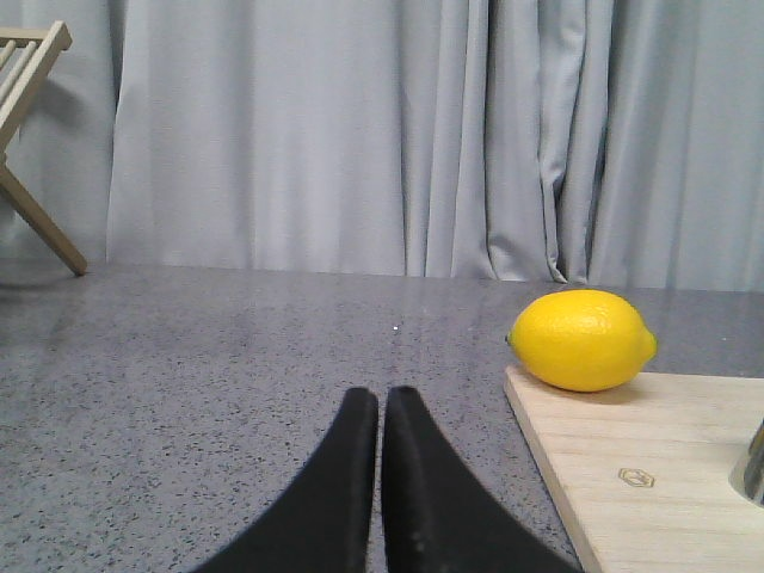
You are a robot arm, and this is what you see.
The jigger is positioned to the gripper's right.
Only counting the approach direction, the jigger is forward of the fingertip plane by 13.8 cm.
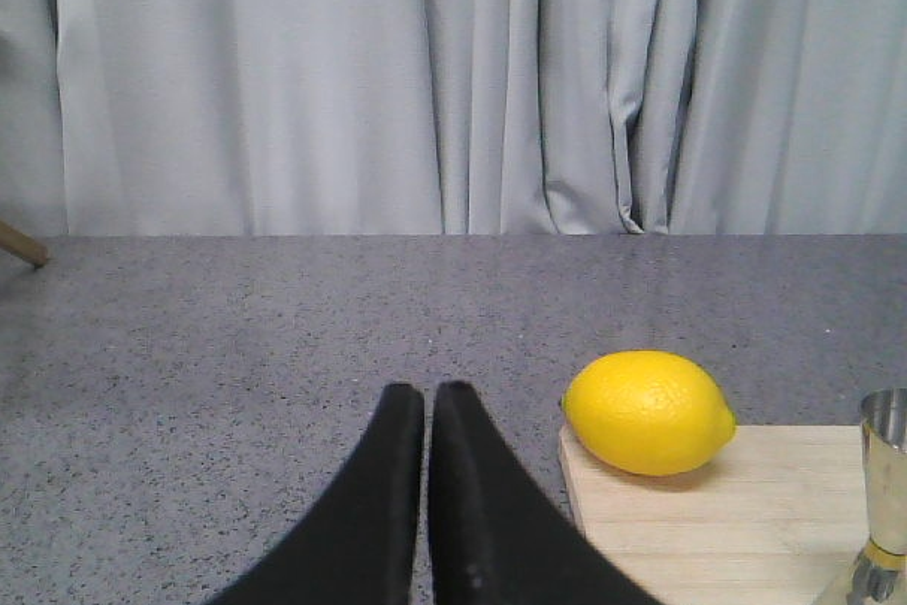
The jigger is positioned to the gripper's right.
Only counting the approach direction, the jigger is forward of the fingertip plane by 13.5 cm.
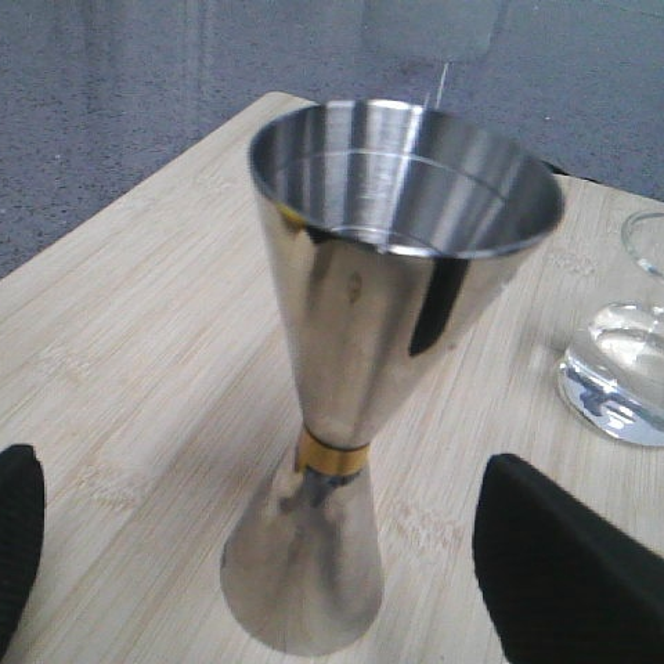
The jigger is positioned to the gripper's right.
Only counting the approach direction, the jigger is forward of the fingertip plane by 2.0 cm.
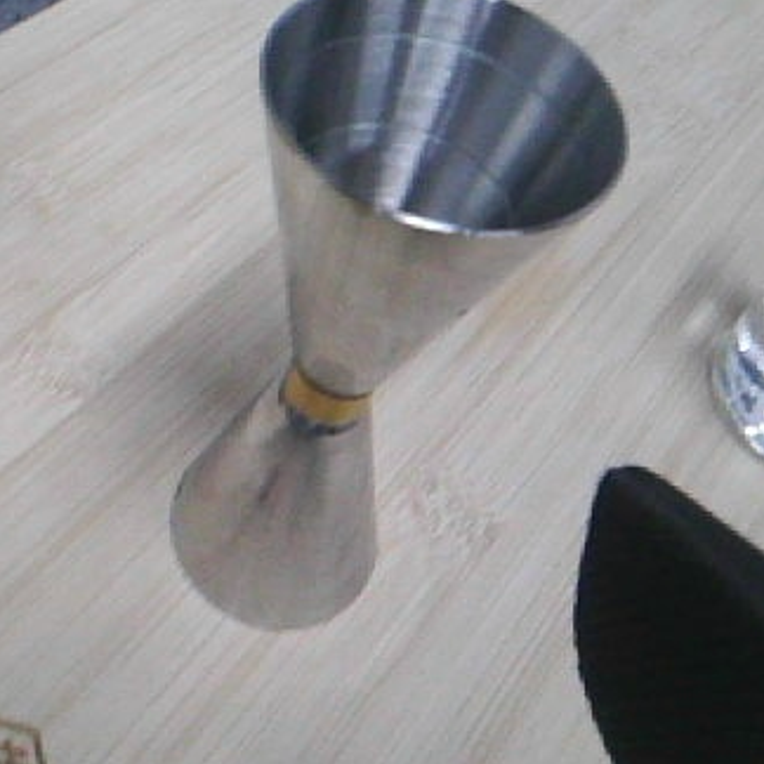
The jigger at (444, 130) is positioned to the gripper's right.
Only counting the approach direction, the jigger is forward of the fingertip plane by 5.9 cm.
